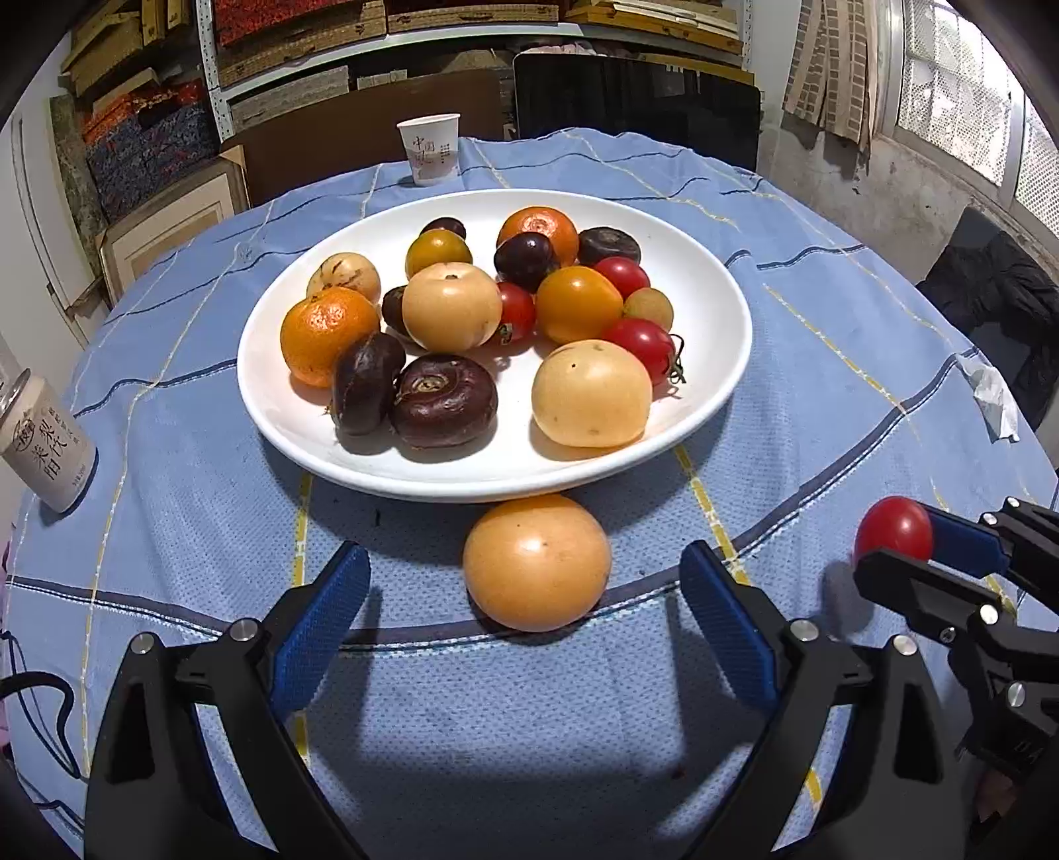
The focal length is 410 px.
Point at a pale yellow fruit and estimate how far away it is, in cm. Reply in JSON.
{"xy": [590, 389], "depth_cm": 12.8}
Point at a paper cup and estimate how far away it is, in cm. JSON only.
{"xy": [428, 138], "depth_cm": 35.1}
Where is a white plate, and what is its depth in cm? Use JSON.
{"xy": [513, 464], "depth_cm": 14.5}
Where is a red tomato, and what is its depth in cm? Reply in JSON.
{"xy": [623, 273], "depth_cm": 18.6}
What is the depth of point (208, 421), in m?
0.179
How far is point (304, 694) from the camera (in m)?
0.064
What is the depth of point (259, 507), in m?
0.147
